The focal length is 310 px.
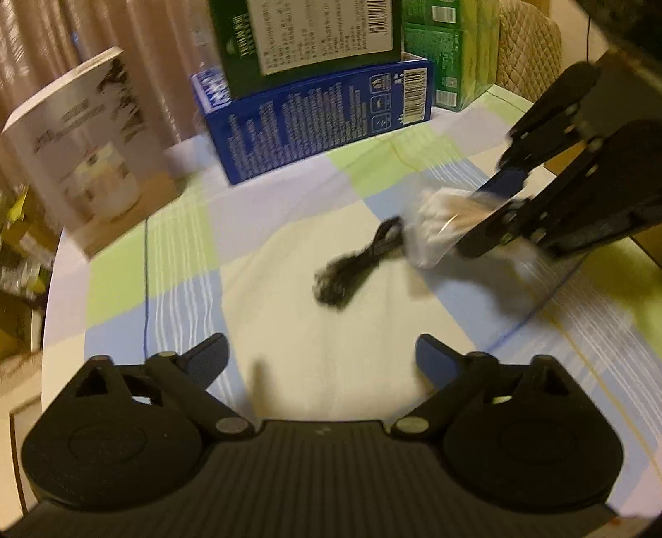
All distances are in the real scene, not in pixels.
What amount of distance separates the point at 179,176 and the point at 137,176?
8.3 cm

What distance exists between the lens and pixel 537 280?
0.681 feet

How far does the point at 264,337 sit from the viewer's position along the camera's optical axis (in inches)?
8.11

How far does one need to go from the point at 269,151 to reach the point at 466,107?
326 mm

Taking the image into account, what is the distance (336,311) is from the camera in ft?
0.70

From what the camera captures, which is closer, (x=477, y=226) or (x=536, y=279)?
(x=477, y=226)

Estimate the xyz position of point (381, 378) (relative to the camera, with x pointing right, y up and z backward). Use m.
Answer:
(0.036, -0.072, -0.180)

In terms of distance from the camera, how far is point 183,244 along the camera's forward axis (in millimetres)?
272

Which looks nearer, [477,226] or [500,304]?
[477,226]

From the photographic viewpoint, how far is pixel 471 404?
6.6 cm

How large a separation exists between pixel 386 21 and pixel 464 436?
362mm

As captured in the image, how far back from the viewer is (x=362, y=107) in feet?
1.06

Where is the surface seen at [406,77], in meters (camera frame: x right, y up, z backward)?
(0.100, 0.223, -0.315)

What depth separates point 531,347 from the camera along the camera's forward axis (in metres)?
0.17

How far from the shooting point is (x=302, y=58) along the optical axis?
25.7 cm

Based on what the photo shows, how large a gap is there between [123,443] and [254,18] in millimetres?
303

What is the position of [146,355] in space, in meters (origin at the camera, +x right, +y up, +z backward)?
(-0.136, -0.071, -0.202)

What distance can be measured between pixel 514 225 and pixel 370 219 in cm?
14.0

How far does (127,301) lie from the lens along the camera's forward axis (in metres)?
0.24

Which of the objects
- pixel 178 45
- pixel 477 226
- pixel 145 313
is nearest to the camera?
pixel 477 226

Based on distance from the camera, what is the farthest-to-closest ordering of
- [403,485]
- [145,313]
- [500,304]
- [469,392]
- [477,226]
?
[145,313], [500,304], [477,226], [469,392], [403,485]

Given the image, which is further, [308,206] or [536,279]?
[308,206]

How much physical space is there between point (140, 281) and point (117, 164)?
0.396 feet
